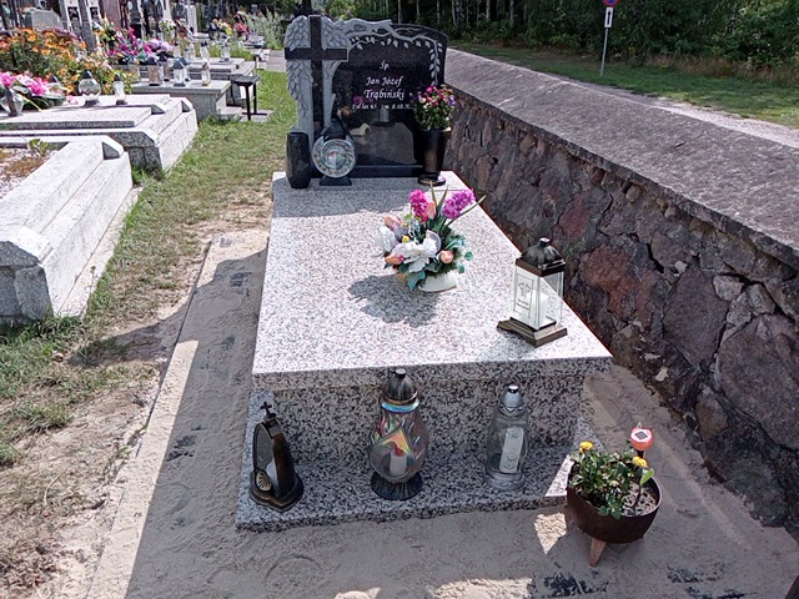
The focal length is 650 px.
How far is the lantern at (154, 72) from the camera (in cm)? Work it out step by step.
Opposite edges: (153, 58), (154, 85)
True size ≈ 28.3 cm
Size in pixels = √((154 - 153)² + (85 - 58)²) = 27 px
Depth = focal length × true size / size in pixels = 650 × 28.3 / 27 = 681.3 cm
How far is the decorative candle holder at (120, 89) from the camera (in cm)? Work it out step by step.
Opposite edges: (117, 74), (121, 105)
True size ≈ 27.3 cm
Size in pixels = √((121 - 117)² + (105 - 74)²) = 31 px
Depth = focal length × true size / size in pixels = 650 × 27.3 / 31 = 572.4 cm
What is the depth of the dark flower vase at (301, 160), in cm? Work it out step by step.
Opposite edges: (296, 130), (300, 189)
True size ≈ 28.3 cm
Size in pixels = √((300 - 296)² + (189 - 130)²) = 59 px
Depth = focal length × true size / size in pixels = 650 × 28.3 / 59 = 311.8 cm
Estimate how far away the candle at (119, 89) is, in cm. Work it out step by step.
Opposite edges: (116, 74), (121, 105)
True size ≈ 27.3 cm
Size in pixels = √((121 - 116)² + (105 - 74)²) = 31 px
Depth = focal length × true size / size in pixels = 650 × 27.3 / 31 = 572.4 cm
